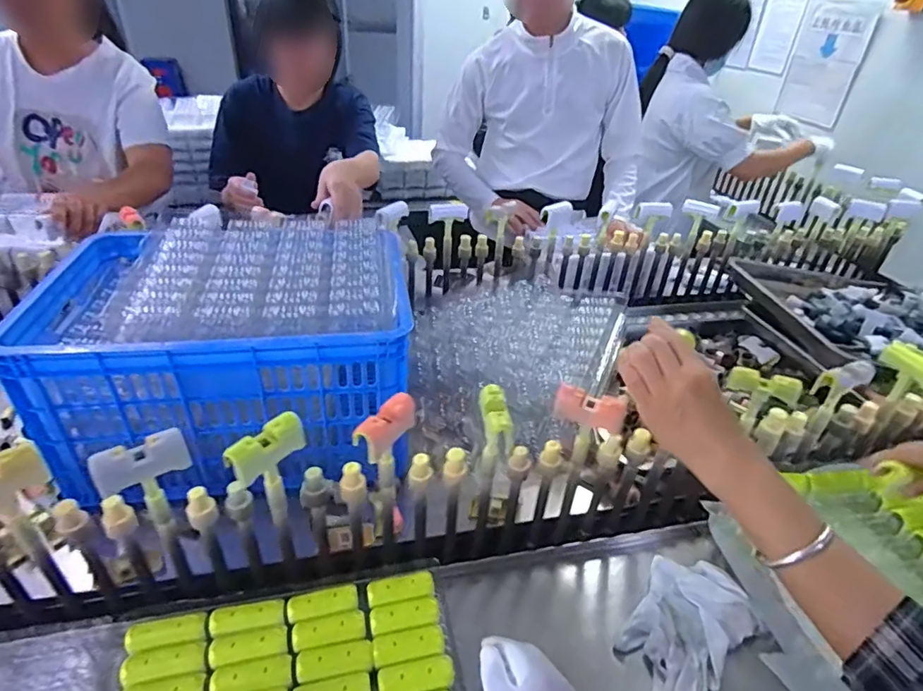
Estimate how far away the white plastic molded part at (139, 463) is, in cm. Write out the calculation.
Edge pixels: (91, 479), (188, 447)
Real size ~ 9.5 cm
Apparent size = sqrt((188 - 91)**2 + (479 - 447)**2) = 102 px
Focal length ~ 520 px
Depth = focal length * real size / apparent size = 520 * 9.5 / 102 = 48.4 cm
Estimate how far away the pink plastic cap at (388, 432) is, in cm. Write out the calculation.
Edge pixels: (355, 445), (409, 394)
Real size ~ 7.7 cm
Apparent size = sqrt((409 - 355)**2 + (445 - 394)**2) = 74 px
Depth = focal length * real size / apparent size = 520 * 7.7 / 74 = 54.1 cm
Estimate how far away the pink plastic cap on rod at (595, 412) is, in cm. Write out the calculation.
Edge pixels: (554, 401), (625, 417)
Real size ~ 8.1 cm
Apparent size = sqrt((625 - 554)**2 + (417 - 401)**2) = 73 px
Depth = focal length * real size / apparent size = 520 * 8.1 / 73 = 57.7 cm
